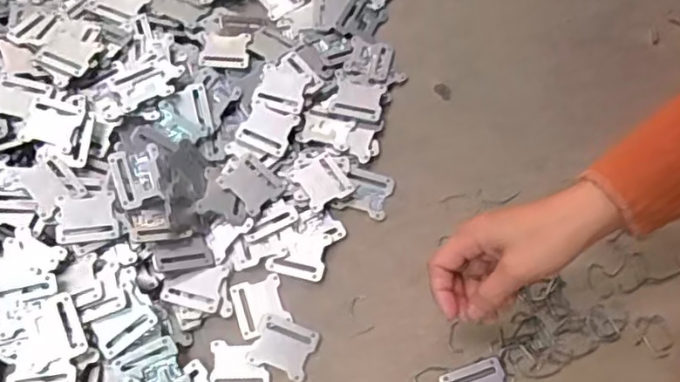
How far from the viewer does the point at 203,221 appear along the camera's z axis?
0.522m

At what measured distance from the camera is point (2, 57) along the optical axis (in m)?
0.555

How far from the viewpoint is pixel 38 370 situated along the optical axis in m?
0.428

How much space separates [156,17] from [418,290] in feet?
1.259

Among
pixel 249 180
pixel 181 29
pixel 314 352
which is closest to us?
pixel 314 352

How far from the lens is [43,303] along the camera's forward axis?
44.6 centimetres

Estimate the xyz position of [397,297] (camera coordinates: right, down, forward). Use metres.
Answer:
(0.048, 0.091, 0.505)

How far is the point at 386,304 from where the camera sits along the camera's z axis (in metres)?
0.502

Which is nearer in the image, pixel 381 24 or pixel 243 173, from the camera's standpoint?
pixel 243 173

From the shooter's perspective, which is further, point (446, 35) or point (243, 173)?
point (446, 35)

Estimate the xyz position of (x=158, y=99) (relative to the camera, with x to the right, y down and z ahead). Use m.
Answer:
(-0.168, -0.083, 0.545)

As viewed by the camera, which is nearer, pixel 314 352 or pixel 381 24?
pixel 314 352

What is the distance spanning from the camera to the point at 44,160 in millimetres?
506

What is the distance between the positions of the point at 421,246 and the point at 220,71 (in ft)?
0.845

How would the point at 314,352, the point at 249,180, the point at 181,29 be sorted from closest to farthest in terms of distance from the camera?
the point at 314,352 < the point at 249,180 < the point at 181,29

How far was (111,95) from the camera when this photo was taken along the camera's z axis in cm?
54.4

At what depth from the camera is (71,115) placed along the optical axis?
51.7cm

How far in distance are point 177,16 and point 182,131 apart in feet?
0.494

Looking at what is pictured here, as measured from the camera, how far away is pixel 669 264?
0.523 metres

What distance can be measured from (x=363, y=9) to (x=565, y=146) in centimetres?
25.1

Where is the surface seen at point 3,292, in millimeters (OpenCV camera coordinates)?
(-264, 80, 448)

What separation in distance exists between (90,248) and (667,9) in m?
0.631

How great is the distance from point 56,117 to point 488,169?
1.289 ft
